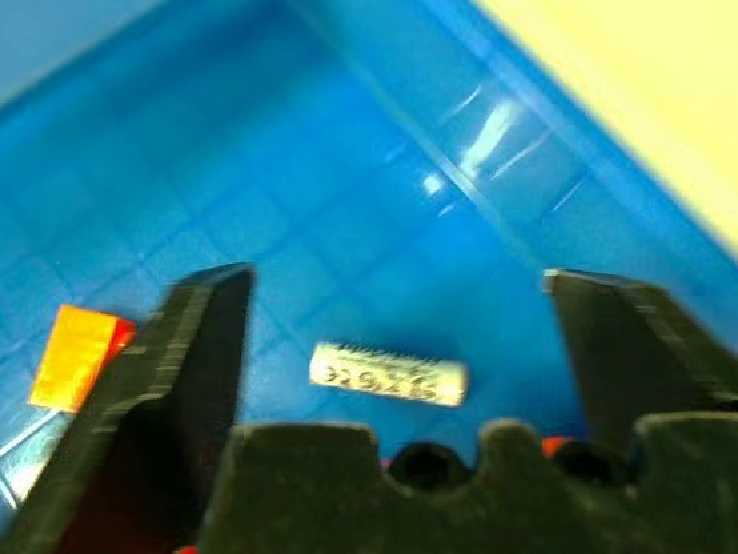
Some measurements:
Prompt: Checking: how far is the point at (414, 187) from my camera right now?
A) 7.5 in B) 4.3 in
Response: A

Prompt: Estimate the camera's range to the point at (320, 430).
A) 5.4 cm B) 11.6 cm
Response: A

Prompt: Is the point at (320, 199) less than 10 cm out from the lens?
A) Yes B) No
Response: B

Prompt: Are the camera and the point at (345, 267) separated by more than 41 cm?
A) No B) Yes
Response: A

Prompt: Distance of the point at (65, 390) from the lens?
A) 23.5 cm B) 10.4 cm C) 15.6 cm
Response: C

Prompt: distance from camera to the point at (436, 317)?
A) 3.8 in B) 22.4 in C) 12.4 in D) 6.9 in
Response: D

